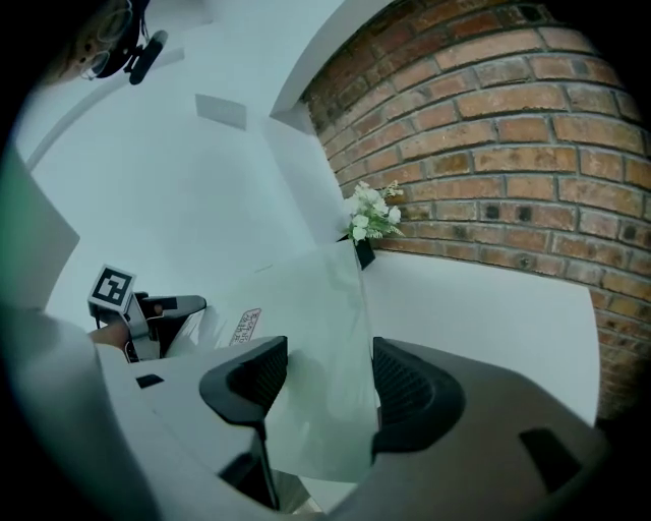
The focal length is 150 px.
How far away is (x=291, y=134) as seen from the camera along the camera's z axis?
1.642 ft

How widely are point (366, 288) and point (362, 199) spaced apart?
27.6 cm

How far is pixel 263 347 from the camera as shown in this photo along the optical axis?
2.95 inches

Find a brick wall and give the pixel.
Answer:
[487, 133]

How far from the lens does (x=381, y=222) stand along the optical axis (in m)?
0.44

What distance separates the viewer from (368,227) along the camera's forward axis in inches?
16.84

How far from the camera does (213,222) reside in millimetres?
535

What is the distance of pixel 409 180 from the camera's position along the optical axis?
1.268ft

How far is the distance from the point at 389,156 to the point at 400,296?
411 mm

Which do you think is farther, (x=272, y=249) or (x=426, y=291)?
(x=272, y=249)

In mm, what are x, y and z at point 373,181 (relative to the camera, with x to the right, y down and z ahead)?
(162, -274, 482)

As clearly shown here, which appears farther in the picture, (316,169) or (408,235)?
(316,169)

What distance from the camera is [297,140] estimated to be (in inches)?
20.37

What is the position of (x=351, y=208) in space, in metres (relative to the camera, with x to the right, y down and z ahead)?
(0.075, -0.160, 0.447)

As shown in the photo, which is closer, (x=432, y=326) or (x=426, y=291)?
(x=432, y=326)

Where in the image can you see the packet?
(304, 304)

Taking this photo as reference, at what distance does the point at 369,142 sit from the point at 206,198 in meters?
0.64

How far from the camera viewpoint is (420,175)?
35.2cm

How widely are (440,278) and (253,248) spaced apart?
0.70 metres
